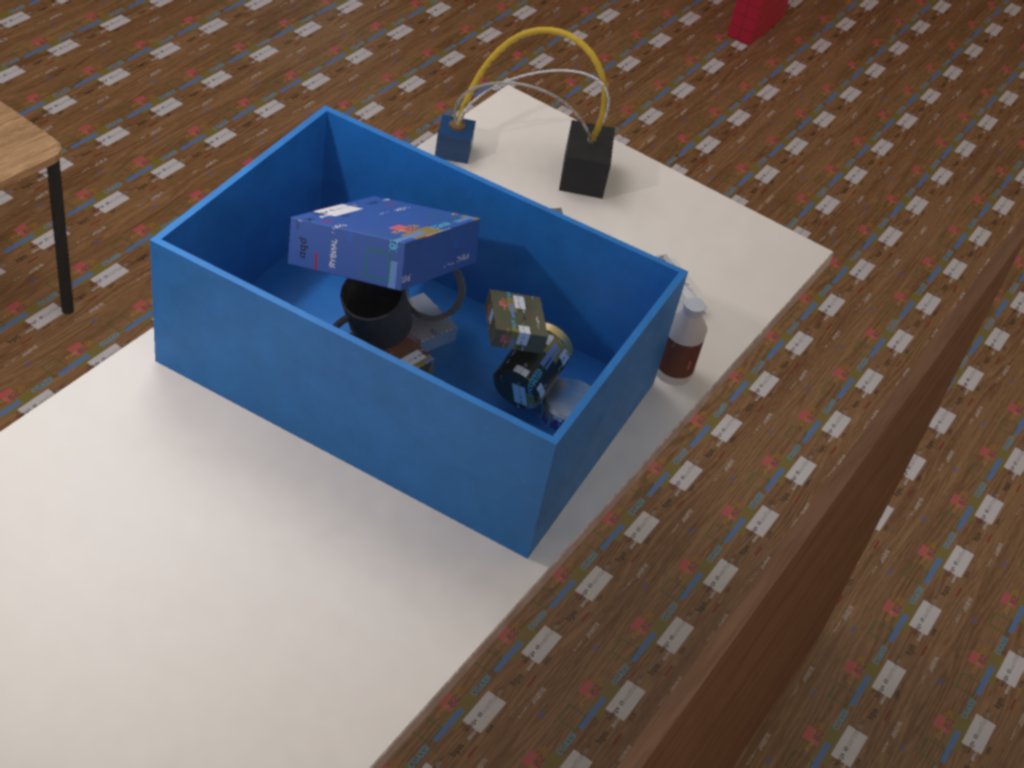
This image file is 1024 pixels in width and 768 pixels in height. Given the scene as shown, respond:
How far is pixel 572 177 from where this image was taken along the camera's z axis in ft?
7.76

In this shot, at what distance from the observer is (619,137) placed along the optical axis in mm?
4082

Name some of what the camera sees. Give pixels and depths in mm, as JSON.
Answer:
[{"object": "box", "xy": [516, 321], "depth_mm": 1923}, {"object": "mug", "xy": [375, 313], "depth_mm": 1964}]

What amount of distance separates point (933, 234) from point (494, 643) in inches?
76.85

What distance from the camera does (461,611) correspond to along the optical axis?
1.75 metres

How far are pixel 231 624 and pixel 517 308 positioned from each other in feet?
1.92

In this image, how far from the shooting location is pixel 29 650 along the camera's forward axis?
1.62 m

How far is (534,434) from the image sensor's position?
65.88 inches

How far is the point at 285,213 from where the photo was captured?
6.901 feet

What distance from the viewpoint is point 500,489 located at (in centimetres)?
176.4

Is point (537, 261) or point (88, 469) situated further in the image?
point (537, 261)

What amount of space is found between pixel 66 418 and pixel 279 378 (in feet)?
0.96

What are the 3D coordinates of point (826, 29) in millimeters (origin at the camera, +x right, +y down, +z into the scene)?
(1055, -1189, 4714)

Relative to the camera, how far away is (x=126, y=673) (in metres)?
1.61

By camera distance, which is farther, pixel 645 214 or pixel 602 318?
pixel 645 214

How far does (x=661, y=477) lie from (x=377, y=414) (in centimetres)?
146.1

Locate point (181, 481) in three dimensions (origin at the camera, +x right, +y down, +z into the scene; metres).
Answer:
(-0.429, 0.127, 1.825)

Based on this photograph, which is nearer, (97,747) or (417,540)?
(97,747)
